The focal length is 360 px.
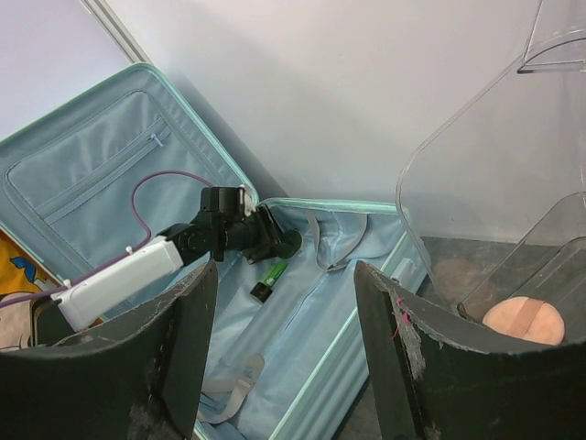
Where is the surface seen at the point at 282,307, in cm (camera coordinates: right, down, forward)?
(-1.7, 16.6, 68.8)

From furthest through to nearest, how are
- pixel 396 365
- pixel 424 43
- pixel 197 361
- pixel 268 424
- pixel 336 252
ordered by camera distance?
pixel 336 252, pixel 268 424, pixel 424 43, pixel 197 361, pixel 396 365

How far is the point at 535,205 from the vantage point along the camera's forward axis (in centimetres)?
50.0

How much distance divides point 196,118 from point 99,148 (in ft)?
0.69

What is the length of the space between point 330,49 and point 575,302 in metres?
0.46

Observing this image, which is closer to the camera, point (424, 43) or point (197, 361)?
point (197, 361)

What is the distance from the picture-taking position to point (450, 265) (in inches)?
22.56

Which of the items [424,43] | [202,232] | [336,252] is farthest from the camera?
[336,252]

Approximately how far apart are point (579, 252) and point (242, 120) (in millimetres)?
631

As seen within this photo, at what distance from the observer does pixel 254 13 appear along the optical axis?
21.90 inches

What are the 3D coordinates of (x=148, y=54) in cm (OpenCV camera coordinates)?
(-32.7, -38.1, 81.4)

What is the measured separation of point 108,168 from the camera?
69.4 centimetres

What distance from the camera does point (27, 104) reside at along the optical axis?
70.6cm

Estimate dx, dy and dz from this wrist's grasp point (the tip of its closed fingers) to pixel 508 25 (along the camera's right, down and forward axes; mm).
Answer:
(228, -225, 220)

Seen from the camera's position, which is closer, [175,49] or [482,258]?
[482,258]

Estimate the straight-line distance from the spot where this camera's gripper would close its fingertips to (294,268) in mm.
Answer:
593

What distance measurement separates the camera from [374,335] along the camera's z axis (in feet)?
0.39

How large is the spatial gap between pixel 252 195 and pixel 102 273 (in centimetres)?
38.3

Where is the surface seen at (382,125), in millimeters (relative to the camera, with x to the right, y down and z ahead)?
(143, -151, 562)

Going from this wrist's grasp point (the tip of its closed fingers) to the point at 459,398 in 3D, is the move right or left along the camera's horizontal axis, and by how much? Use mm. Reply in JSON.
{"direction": "right", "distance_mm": 30}

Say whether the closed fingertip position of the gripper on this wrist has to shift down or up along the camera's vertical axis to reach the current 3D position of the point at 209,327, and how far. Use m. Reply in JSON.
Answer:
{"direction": "down", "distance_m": 0.019}

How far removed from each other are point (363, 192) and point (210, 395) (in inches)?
18.26

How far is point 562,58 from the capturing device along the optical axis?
0.862 ft

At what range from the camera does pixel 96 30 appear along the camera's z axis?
0.78 metres

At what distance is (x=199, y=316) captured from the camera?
0.382 ft

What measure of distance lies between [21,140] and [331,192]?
1.906 feet

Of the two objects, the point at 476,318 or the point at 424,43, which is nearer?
the point at 476,318
